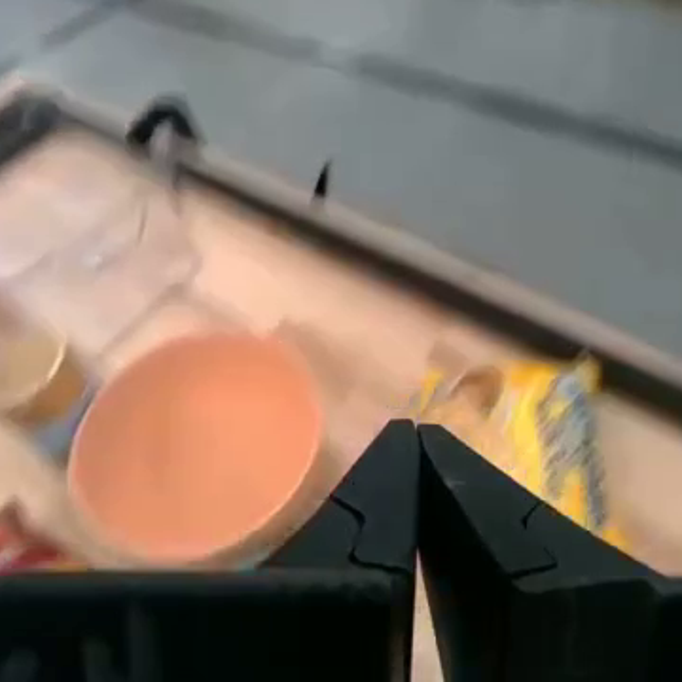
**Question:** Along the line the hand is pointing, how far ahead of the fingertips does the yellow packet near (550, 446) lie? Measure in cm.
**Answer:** The yellow packet near (550, 446) is 21.9 centimetres ahead.

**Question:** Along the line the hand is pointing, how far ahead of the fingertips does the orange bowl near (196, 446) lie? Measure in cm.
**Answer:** The orange bowl near (196, 446) is 27.2 centimetres ahead.

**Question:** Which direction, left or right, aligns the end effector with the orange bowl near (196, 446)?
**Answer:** Easy: left.

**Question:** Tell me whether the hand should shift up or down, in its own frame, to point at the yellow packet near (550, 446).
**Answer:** Shift down.

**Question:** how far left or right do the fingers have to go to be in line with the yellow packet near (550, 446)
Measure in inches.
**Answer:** 3.9 inches right or so.

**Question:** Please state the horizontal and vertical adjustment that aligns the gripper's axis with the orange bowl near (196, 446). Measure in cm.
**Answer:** It's 12.4 centimetres left and 15.7 centimetres down in the gripper's frame.

